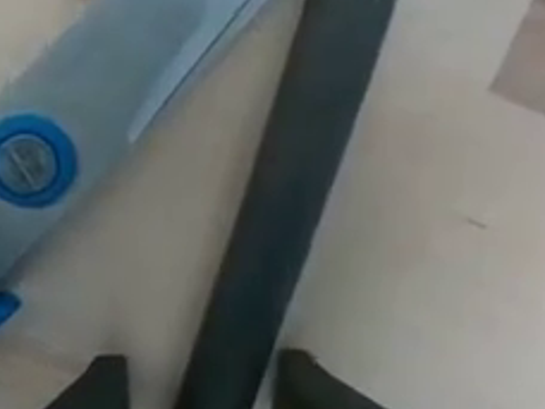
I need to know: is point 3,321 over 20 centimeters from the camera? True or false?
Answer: false
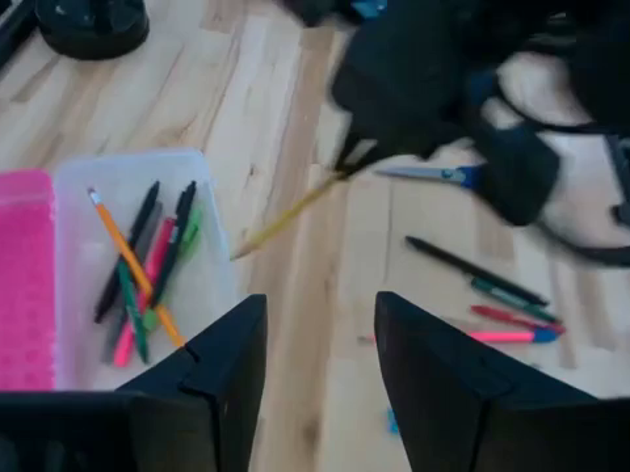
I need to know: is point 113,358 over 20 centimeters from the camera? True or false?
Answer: true
